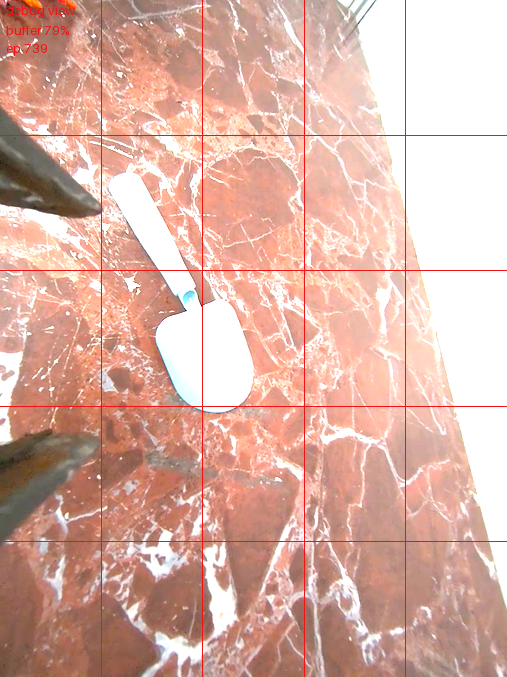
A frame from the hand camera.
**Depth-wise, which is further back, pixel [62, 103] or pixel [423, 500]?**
pixel [423, 500]

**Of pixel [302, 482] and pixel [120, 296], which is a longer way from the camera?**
pixel [302, 482]

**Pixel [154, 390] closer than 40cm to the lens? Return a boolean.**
true

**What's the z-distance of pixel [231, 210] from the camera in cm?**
28.8

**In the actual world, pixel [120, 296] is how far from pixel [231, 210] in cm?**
14.4

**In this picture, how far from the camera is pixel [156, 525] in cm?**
19.7

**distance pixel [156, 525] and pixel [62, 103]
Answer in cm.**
33.7

